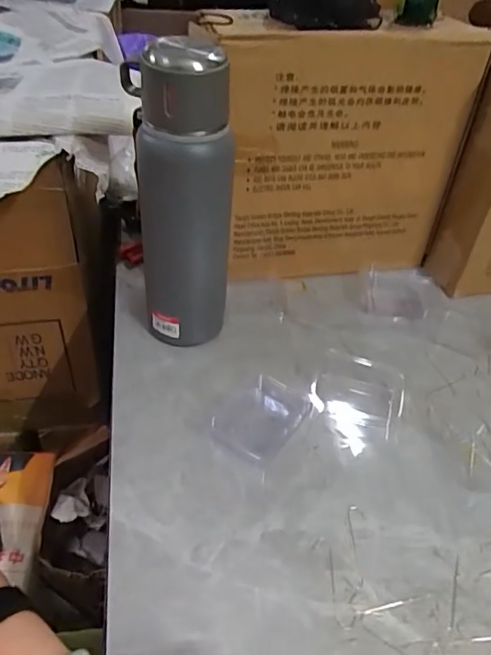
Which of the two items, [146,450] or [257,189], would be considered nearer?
[146,450]

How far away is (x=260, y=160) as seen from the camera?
0.536 meters

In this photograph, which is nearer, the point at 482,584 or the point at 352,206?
the point at 482,584

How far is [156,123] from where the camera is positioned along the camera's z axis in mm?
405

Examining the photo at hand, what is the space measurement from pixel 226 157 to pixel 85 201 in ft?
0.834

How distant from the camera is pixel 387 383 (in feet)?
1.710

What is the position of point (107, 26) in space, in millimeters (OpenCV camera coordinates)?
(-273, -594, 1024)

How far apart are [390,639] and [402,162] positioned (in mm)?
462

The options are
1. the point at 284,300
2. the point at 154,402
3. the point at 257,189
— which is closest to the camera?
the point at 154,402

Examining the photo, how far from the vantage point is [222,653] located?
331 mm

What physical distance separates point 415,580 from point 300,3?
0.518m

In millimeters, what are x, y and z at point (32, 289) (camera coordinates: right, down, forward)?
(-273, -49, 667)

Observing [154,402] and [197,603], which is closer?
[197,603]

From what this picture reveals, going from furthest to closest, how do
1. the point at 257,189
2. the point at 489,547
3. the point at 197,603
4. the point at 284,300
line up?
1. the point at 284,300
2. the point at 257,189
3. the point at 489,547
4. the point at 197,603

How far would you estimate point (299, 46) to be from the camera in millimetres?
472

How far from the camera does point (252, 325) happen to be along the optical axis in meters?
0.580

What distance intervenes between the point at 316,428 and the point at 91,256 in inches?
14.51

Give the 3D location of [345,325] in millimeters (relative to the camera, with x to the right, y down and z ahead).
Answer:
(114, -2, 592)

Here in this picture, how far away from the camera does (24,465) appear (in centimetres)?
73.5

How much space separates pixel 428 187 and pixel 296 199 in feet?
0.518

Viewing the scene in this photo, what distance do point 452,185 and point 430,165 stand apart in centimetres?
4.0

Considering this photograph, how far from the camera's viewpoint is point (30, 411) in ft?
2.686

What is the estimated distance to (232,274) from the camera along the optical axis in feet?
2.080
